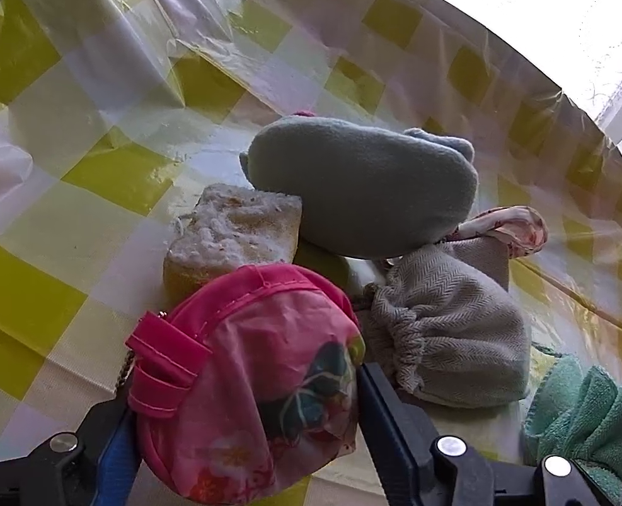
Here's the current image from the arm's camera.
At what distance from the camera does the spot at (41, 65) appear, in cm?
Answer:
16.1 centimetres
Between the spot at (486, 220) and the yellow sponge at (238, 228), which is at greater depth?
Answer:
the spot at (486, 220)
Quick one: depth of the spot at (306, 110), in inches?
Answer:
12.5 inches
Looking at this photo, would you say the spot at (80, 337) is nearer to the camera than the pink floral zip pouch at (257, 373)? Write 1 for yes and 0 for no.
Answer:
0
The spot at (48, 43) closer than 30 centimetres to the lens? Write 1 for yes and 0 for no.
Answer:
1
